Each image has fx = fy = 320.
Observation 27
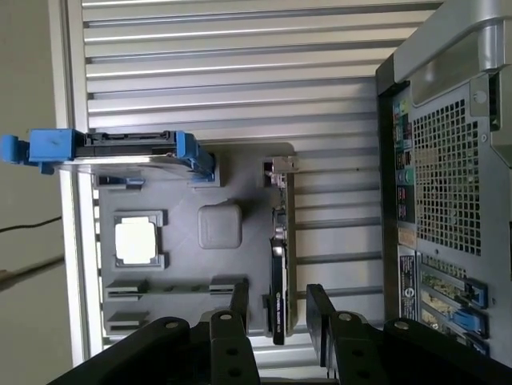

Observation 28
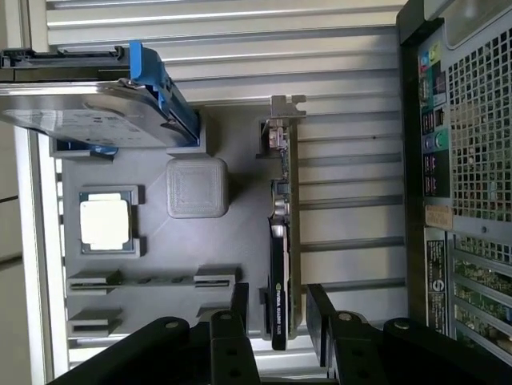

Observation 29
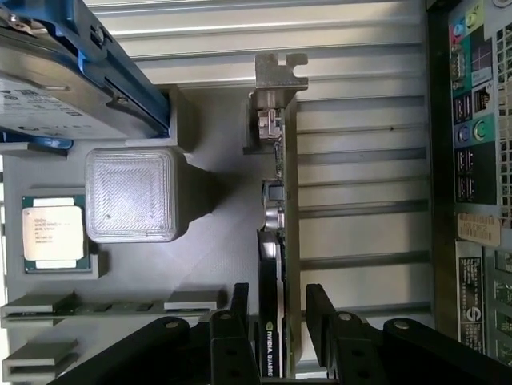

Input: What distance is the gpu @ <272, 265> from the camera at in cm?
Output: 15.9cm
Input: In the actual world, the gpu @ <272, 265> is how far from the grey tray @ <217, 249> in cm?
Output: 8.1cm
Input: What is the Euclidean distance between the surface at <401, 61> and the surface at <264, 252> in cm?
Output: 18.0cm
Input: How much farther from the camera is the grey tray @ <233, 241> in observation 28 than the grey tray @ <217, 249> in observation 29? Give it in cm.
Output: 5.7cm
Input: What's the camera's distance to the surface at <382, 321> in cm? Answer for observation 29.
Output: 23.7cm
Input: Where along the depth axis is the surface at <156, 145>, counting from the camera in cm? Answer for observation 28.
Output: 26.8cm
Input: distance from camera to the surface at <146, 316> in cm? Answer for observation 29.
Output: 21.3cm
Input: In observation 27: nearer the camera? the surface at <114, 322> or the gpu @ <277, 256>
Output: The gpu @ <277, 256>
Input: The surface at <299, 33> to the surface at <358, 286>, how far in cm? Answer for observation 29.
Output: 19.4cm
